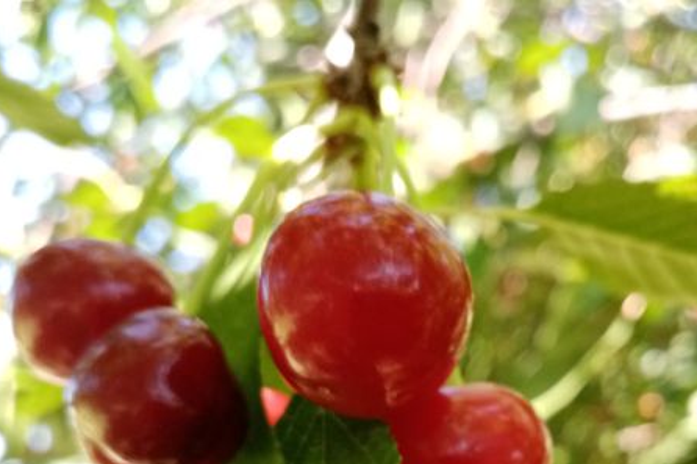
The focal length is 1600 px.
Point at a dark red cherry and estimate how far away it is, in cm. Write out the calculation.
Position in the image: (363, 303)
Edge pixels: (321, 197), (402, 403)
Size in the image = √((402 − 321)² + (403 − 197)²) = 221 px
Physical size ≈ 2.0 cm
Distance = focal length × physical size / size in the image = 1600 × 2.0 / 221 = 14.5 cm
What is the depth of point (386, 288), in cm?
14.3
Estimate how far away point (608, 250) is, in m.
0.19
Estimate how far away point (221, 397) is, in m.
0.15
